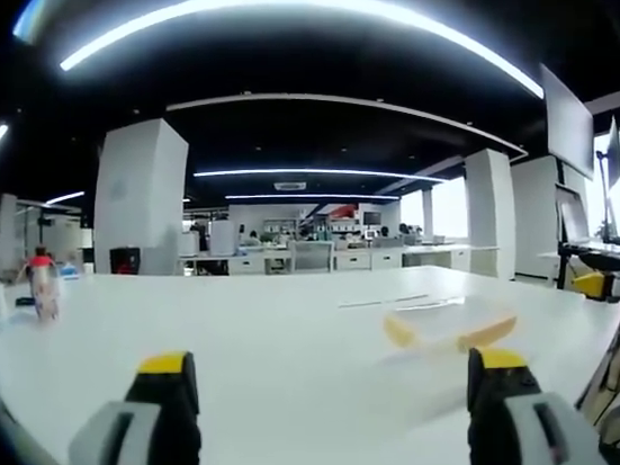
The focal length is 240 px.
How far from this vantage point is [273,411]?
0.20 m

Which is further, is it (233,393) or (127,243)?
(127,243)

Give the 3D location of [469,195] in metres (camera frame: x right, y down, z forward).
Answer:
(3.288, -0.820, 4.073)

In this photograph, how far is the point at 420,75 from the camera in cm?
219.4

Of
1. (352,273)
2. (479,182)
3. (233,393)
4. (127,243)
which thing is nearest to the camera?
(233,393)

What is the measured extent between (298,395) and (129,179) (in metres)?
3.23

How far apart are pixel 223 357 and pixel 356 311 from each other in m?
0.35

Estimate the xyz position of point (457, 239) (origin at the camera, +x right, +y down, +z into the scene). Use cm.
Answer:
(385.4, 13.8, 536.7)

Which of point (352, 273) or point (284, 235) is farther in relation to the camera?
point (284, 235)

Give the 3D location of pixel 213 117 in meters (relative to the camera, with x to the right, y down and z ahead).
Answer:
(-1.445, -1.691, 2.997)

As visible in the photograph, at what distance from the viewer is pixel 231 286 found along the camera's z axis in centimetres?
91.9

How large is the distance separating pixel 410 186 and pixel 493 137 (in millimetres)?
2937

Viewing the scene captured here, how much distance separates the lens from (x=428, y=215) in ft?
19.80

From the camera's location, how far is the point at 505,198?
340.7 centimetres

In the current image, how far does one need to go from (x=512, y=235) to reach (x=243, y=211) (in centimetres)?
600.4

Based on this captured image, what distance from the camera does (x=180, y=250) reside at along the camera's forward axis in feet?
8.13

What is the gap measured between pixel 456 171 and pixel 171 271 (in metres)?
6.57

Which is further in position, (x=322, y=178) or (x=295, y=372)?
(x=322, y=178)

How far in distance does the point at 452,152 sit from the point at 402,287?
484.7 centimetres

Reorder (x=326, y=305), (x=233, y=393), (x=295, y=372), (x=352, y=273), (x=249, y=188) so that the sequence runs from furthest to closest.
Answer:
(x=249, y=188) > (x=352, y=273) > (x=326, y=305) > (x=295, y=372) > (x=233, y=393)

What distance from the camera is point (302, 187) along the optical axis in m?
5.78

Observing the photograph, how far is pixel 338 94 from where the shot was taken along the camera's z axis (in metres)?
2.72

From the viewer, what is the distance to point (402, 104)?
9.403 feet
